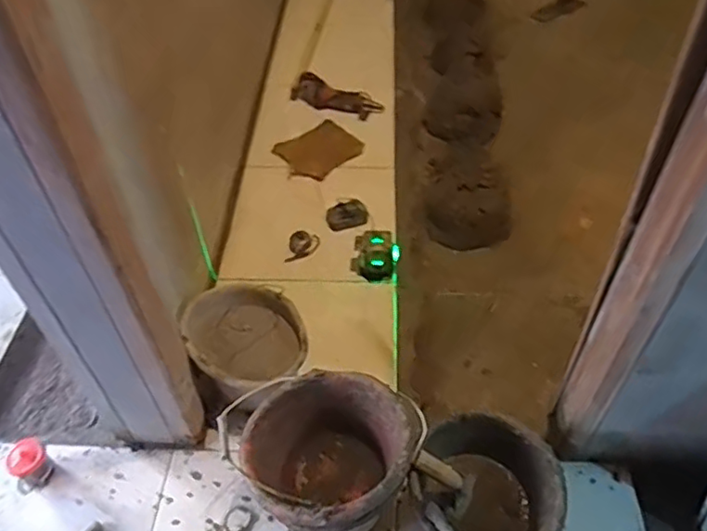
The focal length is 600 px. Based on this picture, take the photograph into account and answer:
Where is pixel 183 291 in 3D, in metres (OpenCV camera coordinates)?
(-0.405, 0.063, 1.432)

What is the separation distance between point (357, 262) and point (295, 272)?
0.588 ft

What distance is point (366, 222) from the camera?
182.8cm

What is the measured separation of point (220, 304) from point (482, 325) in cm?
70.2

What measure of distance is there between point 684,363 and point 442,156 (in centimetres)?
116.1

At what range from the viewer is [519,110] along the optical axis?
8.143ft

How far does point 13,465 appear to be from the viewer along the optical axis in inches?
50.34

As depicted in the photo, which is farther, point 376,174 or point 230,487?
point 376,174

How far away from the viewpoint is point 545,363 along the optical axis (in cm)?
151.8

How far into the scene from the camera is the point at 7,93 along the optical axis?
2.317 ft

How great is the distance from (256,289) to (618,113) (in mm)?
1793

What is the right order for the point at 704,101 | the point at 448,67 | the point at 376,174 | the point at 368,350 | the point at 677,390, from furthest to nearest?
1. the point at 448,67
2. the point at 376,174
3. the point at 368,350
4. the point at 677,390
5. the point at 704,101

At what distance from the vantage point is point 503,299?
1666 mm

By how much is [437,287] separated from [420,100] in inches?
39.08

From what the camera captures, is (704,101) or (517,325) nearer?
(704,101)

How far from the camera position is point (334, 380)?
1.156 metres

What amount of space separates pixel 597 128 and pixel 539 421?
1.370 meters

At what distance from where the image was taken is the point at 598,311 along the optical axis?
1.096 meters

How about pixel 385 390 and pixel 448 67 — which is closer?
pixel 385 390

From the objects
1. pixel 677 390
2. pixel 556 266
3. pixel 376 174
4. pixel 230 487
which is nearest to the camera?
pixel 677 390

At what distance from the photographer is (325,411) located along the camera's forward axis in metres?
1.224

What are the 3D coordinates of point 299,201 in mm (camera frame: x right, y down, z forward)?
(-167, -195, 1850)

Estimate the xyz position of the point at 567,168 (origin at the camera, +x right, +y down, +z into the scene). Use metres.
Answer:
(0.764, -0.346, 2.149)
